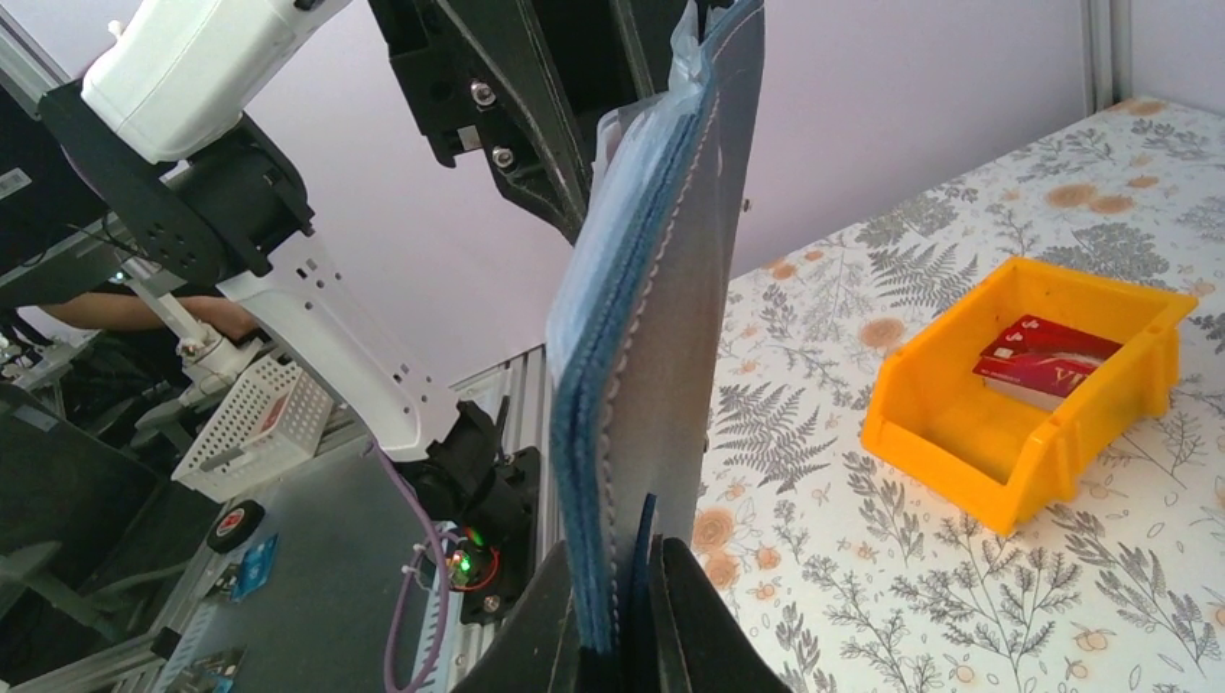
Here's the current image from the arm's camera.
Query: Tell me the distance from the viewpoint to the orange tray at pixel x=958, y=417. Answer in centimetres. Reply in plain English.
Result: In this image, the depth of the orange tray at pixel x=958, y=417 is roughly 47.4 cm.
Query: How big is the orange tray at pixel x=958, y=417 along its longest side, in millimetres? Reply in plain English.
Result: The longest measurement of the orange tray at pixel x=958, y=417 is around 183 mm.
